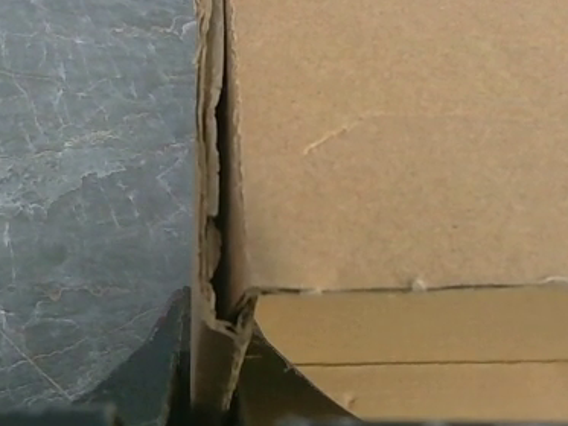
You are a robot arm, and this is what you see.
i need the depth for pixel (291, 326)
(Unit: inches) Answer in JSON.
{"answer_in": 7.7}

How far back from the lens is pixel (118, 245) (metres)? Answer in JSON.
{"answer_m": 0.321}

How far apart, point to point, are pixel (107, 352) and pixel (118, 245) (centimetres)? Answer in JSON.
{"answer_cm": 6.0}

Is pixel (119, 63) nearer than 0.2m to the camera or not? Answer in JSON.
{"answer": false}

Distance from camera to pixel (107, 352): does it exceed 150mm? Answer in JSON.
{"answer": true}

